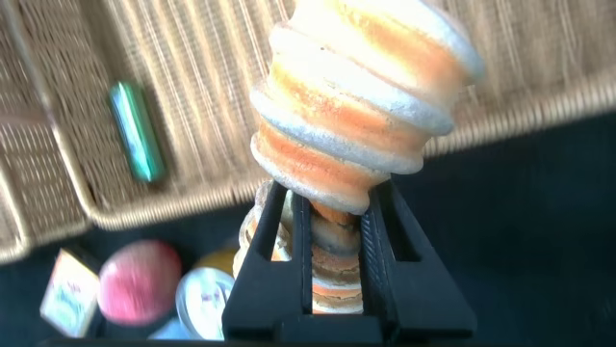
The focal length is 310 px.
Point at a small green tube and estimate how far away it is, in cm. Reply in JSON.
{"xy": [141, 147], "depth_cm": 27.0}
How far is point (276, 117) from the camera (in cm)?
8.9
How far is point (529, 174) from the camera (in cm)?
21.7
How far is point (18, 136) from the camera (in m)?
0.275
